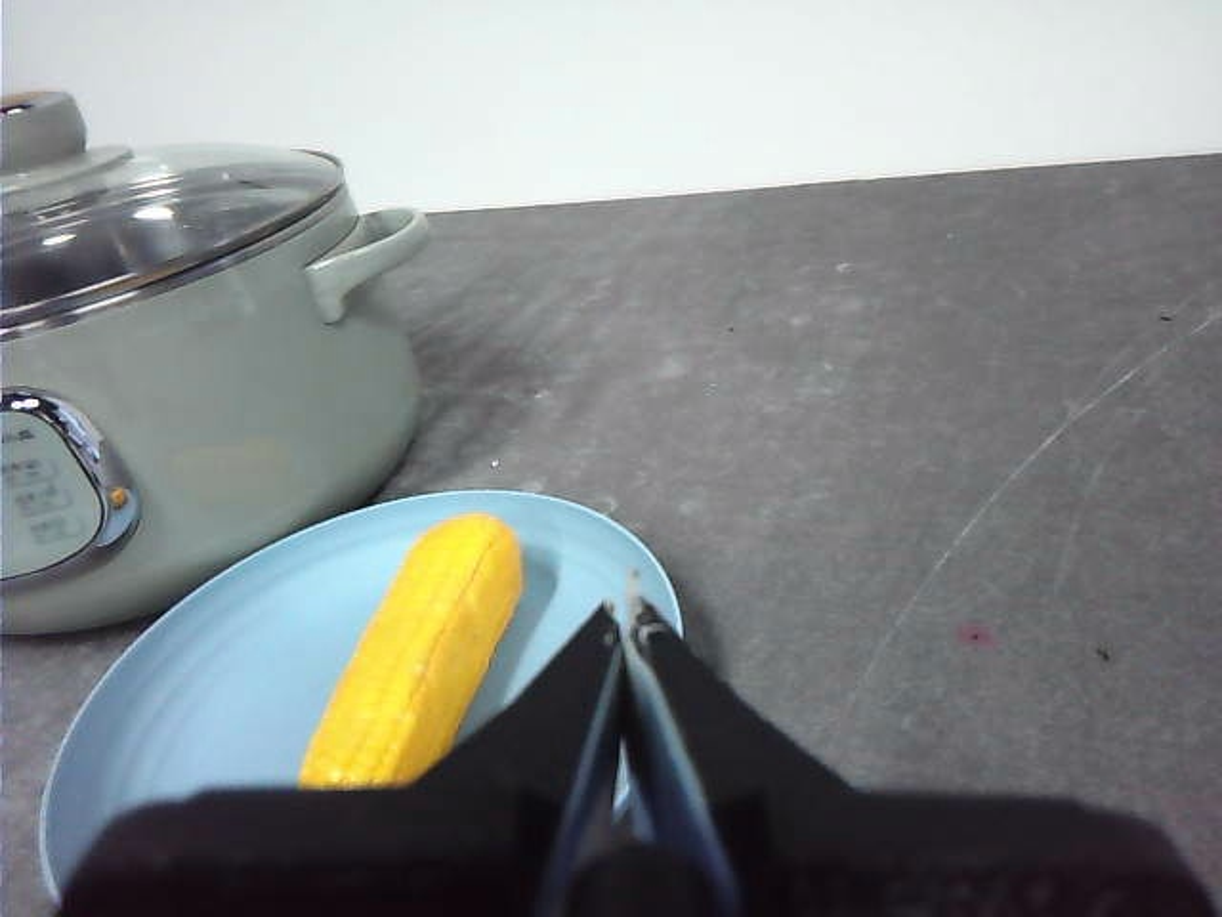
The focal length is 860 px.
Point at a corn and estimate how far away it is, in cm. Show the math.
Position in the image: (422, 648)
Edges: (363, 635), (477, 689)
Span in pixels = √((477 - 363)² + (689 - 635)²) = 126 px
Actual span ≈ 4.0 cm
Depth = focal length · actual span / span in pixels = 860 · 4.0 / 126 = 27.3 cm
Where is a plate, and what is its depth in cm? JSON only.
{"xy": [174, 717], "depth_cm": 30.1}
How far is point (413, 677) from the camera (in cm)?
25.7
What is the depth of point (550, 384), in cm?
49.6
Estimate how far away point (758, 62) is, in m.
0.702
